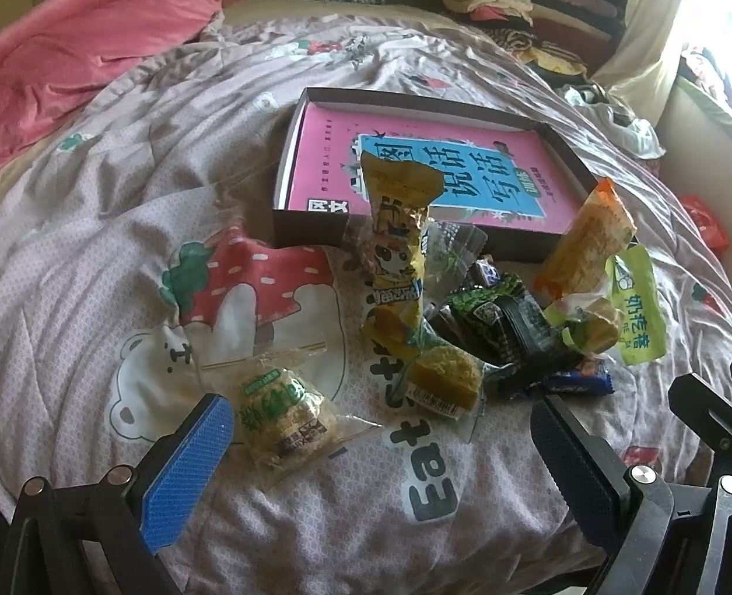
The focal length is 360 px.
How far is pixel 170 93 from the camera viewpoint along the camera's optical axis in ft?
1.21

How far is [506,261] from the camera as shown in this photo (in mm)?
255

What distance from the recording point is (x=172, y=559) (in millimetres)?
121

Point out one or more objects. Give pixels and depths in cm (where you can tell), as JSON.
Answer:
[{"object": "pink duvet", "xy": [44, 70]}, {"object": "blue bar", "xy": [577, 382], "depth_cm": 18.8}, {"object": "tall yellow packet", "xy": [396, 240], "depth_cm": 15.5}, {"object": "shallow dark box", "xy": [300, 231], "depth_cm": 22.4}, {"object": "light-green packet", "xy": [636, 310], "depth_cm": 18.3}, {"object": "orange packet", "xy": [592, 240], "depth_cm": 21.4}]

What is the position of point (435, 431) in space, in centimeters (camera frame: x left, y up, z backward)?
(-3.6, -7.0, -17.7)

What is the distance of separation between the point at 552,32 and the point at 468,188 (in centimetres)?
169.5

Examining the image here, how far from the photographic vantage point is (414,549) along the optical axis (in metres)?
0.14

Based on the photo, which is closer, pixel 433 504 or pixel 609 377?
pixel 433 504

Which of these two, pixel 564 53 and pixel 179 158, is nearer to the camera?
pixel 179 158

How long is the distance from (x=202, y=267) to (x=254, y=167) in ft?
0.38

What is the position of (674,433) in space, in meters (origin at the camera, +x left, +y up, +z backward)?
(-0.231, -0.104, -0.182)

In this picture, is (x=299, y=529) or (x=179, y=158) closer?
(x=299, y=529)

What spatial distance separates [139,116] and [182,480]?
433 millimetres

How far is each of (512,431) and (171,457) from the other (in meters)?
0.17

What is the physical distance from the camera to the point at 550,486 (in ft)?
0.52

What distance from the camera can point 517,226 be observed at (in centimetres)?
28.1

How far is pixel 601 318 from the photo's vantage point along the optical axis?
7.05 inches

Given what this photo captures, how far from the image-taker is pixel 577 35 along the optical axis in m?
1.19
